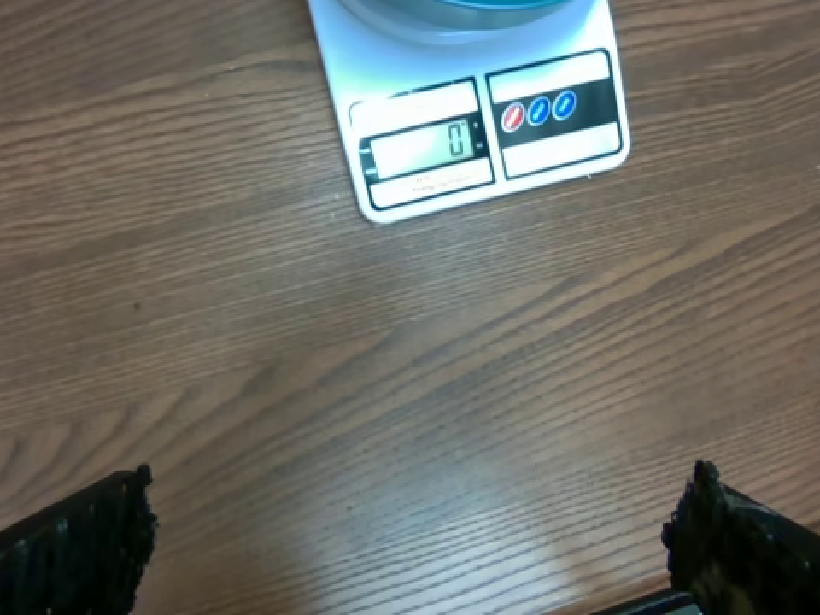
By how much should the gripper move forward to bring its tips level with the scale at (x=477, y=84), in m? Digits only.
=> 0.240
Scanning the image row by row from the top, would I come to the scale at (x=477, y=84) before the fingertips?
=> yes
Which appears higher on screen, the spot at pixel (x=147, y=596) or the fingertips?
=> the fingertips
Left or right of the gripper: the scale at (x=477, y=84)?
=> right
